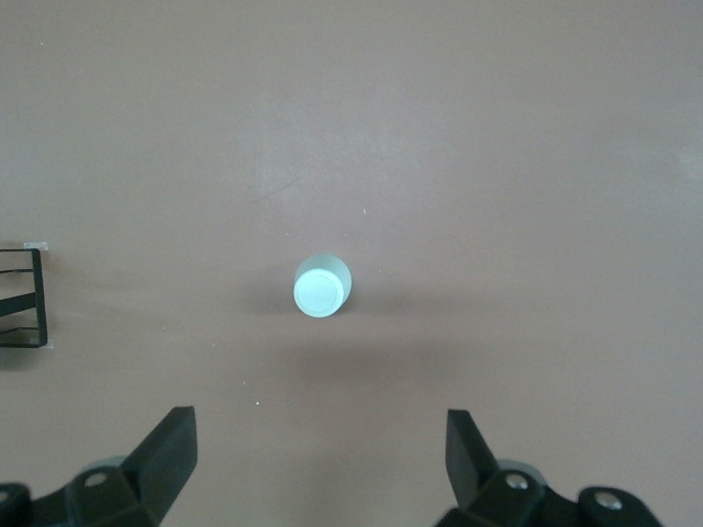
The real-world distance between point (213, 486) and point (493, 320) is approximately 18.0 inches.
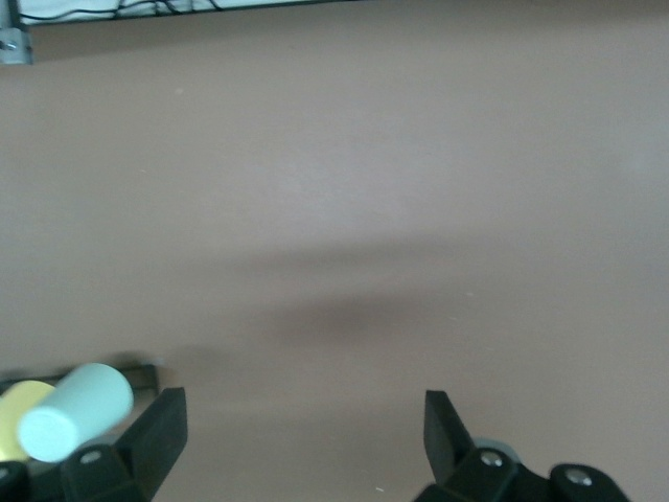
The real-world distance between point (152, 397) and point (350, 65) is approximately 19.9 inches.
